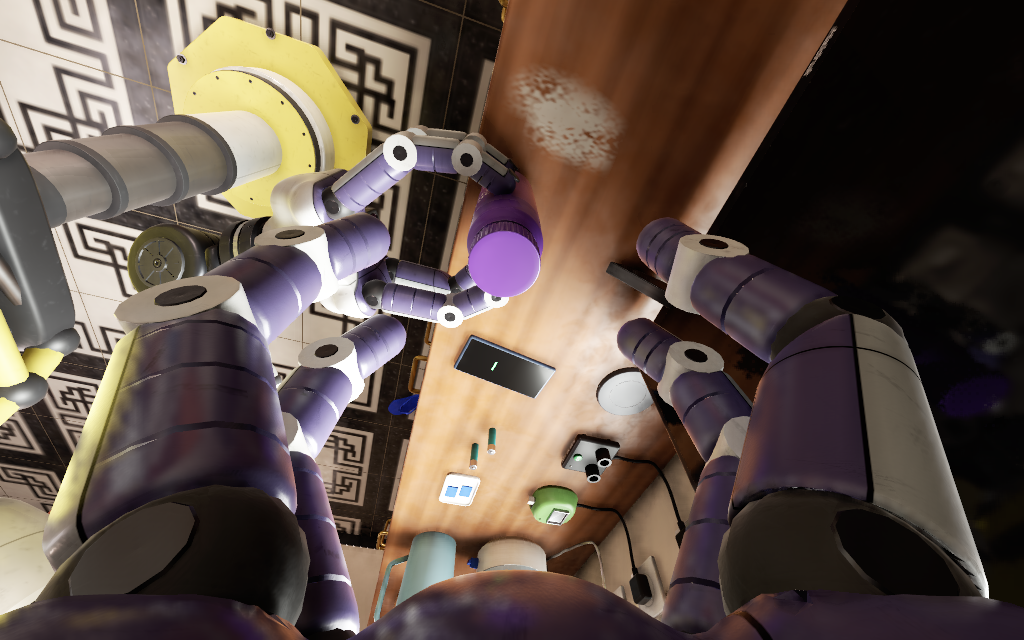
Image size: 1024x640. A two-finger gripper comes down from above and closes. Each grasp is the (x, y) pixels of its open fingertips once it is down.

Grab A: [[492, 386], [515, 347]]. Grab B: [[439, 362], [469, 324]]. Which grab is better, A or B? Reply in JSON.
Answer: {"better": "A", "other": "misses"}

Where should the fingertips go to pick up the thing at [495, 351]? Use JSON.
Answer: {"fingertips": [[492, 386], [517, 348]]}

